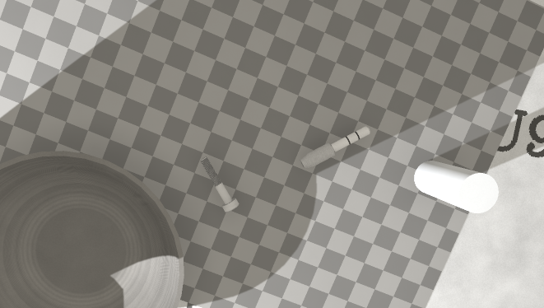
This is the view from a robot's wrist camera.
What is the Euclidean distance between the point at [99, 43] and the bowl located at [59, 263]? Roughly 6 in
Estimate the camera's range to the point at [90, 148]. Roughly 14 in
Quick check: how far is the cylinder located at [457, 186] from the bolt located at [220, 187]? Roughly 6 in
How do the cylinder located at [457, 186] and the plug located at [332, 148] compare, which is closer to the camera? The cylinder
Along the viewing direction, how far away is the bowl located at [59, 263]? Roughly 14 in
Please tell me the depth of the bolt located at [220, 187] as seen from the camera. Roughly 14 in
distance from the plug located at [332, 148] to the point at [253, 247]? Roughly 4 in
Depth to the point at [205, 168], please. Roughly 14 in
